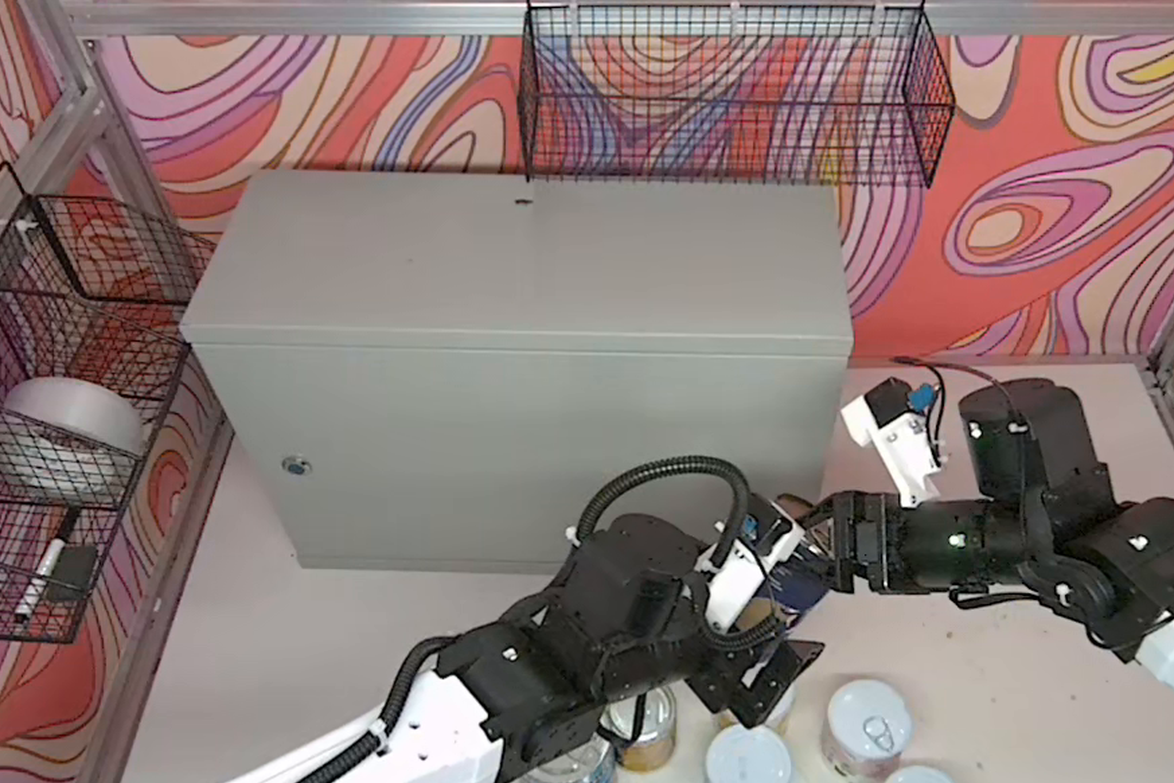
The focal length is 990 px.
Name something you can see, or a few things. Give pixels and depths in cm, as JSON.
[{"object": "white tape roll", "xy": [53, 433], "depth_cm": 69.8}]
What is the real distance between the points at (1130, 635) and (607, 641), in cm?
28.8
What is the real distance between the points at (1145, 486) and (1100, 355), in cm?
23.5
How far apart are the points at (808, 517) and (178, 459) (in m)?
0.831
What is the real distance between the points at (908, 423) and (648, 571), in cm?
22.7
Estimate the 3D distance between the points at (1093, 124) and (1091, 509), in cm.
65.0
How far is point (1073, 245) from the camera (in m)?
1.174
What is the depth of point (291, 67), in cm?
98.3
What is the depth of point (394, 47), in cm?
97.7
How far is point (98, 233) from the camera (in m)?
0.964
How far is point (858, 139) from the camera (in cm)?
106.6
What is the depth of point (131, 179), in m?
1.024
